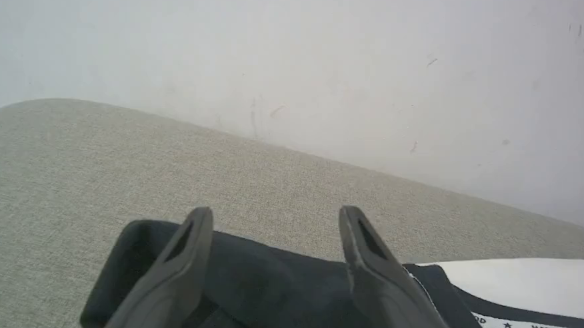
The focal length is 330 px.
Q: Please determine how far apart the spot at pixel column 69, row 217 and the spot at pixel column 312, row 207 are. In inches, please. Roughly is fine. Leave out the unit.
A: 7
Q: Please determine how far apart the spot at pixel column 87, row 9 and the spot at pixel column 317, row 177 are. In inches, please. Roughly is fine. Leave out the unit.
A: 18
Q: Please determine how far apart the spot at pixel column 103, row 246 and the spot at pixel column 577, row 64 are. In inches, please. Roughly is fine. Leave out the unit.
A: 23
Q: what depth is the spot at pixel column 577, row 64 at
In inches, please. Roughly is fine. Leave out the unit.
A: 17
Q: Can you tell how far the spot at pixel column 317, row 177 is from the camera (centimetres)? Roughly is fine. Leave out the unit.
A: 35
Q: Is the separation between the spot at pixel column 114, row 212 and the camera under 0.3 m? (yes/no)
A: Yes.
